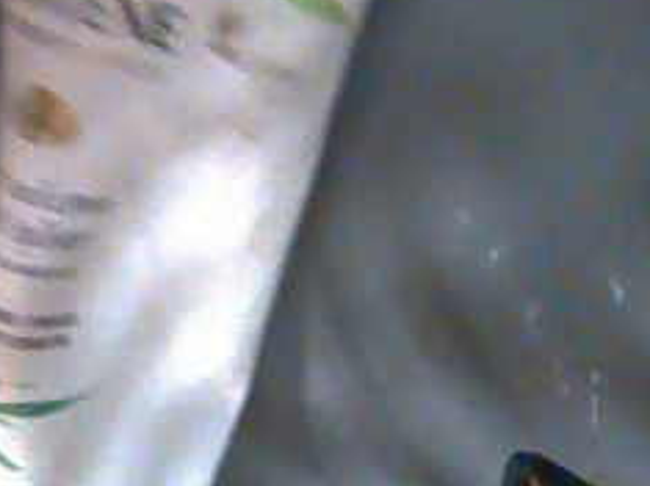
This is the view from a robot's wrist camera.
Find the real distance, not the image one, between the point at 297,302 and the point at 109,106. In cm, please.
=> 6.1
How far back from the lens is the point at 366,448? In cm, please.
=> 17.6
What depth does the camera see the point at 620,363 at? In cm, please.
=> 15.2
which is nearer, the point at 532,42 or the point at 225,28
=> point at 225,28
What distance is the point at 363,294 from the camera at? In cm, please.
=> 16.4
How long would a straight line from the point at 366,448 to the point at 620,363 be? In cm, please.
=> 4.9
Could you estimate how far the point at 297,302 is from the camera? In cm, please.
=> 17.0
